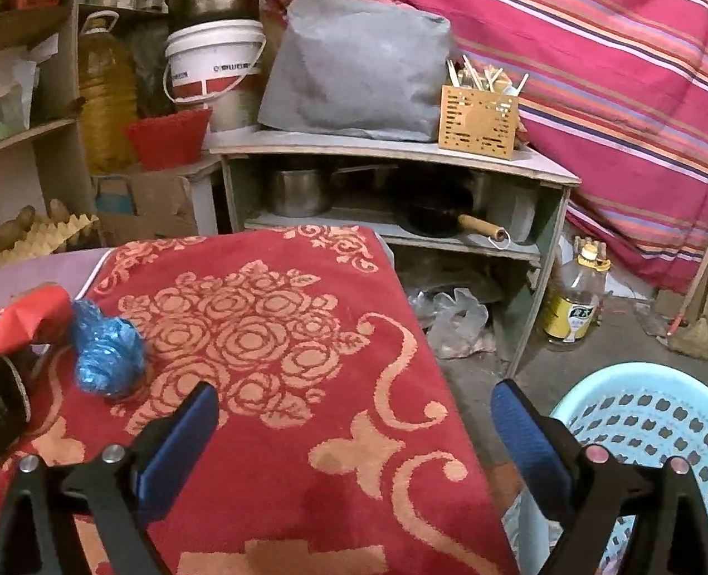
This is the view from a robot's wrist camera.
> How much distance lies between the surface at (478, 373) and the surface at (537, 158), point to point?
Roughly 574 mm
> Give the depth of the surface at (375, 194) relative to the camera.
Roughly 934 mm
> What depth would a depth sensor at the camera report for the surface at (550, 471)?
Roughly 68 mm
> Say which is more distant from the camera: the surface at (66, 225) or the surface at (600, 310).
The surface at (600, 310)
> farther from camera: the surface at (537, 158) than the surface at (478, 373)?
Nope
> Next, the distance between the surface at (375, 194) and the surface at (550, 471).
Roughly 918 mm
> What's the depth to the surface at (292, 78)?
Roughly 732 mm
